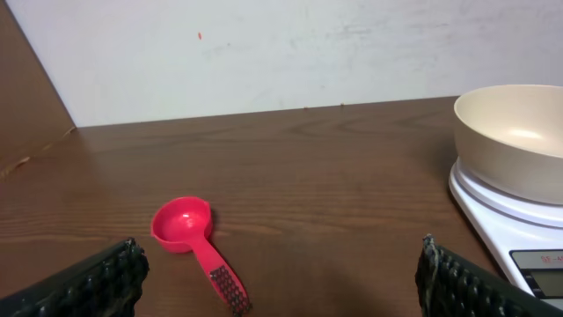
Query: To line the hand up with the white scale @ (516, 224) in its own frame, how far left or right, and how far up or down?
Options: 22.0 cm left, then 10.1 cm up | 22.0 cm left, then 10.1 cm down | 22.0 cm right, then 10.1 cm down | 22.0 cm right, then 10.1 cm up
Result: 22.0 cm right, then 10.1 cm down
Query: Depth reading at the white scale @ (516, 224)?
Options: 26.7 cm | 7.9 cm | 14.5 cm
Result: 26.7 cm
